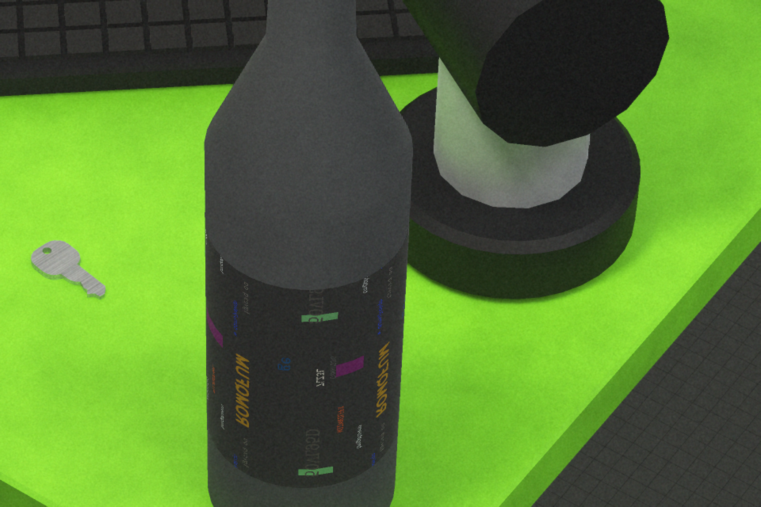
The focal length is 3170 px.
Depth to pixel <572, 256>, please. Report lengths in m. 1.35 m from the camera.
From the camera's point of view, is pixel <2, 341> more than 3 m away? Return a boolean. False
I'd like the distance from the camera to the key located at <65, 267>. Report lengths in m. The camera is 1.36 m from the key located at <65, 267>.
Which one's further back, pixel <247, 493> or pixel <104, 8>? pixel <104, 8>
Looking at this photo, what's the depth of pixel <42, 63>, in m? Somewhere near 1.44 m.
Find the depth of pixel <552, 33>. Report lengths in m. That's 1.26 m.
